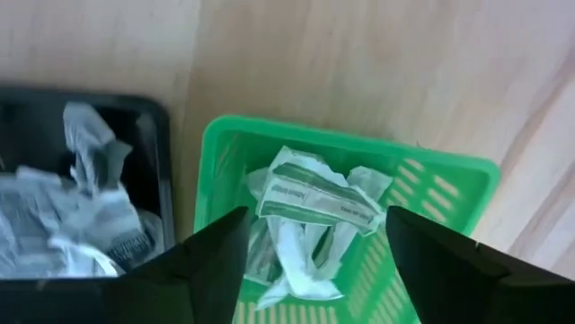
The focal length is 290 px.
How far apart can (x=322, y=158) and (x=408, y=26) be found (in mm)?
74

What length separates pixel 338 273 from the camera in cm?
19.4

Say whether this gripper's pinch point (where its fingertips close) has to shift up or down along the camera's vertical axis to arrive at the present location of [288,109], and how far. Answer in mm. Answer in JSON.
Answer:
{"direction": "up", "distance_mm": 47}

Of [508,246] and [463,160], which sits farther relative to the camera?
[508,246]

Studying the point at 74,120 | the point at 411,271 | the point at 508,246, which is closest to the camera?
the point at 411,271

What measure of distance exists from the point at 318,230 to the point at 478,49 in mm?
122

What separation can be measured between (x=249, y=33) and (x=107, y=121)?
3.03 inches

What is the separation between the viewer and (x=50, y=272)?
121 millimetres

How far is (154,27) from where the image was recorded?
0.12 m

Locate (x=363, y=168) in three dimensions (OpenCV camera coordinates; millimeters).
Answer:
(39, 2, 155)

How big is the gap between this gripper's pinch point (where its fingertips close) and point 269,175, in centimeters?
4.1

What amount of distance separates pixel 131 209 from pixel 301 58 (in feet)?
0.33

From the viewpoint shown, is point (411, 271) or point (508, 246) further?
point (508, 246)

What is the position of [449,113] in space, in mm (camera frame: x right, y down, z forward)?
(85, -27, 154)

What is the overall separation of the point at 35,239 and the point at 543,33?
0.801 ft

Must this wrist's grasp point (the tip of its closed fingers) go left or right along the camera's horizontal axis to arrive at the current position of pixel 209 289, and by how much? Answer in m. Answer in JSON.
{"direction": "left", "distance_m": 0.029}

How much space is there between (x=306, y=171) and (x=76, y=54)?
0.376 feet

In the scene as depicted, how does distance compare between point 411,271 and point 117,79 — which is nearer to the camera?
point 411,271

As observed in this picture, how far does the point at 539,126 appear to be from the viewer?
0.16m

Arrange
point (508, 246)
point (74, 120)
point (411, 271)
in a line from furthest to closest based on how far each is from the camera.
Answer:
point (508, 246) > point (74, 120) > point (411, 271)

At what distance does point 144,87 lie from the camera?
0.437ft

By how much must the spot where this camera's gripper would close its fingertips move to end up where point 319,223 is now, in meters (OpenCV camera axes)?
(0.006, 0.012, 0.045)

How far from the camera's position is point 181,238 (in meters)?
0.17

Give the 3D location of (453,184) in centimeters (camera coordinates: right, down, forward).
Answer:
(7.1, 0.9, 12.5)

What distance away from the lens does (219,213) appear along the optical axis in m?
0.13

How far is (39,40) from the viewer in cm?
12.1

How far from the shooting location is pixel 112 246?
123 millimetres
